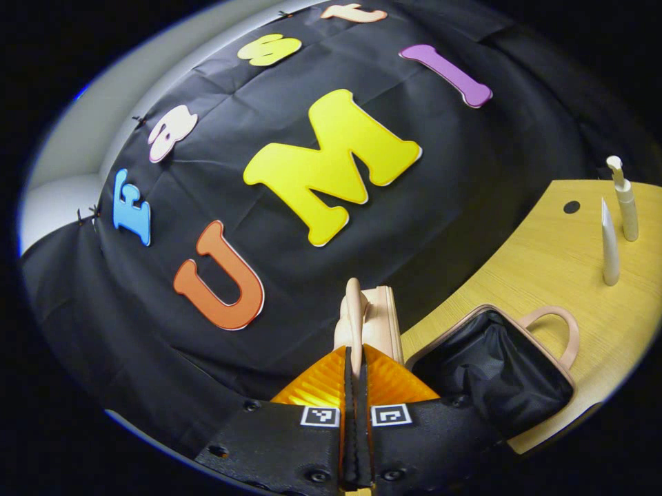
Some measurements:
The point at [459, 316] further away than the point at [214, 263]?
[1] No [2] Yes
1

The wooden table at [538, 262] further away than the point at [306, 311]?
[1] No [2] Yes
1

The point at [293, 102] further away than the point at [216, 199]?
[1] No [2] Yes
1

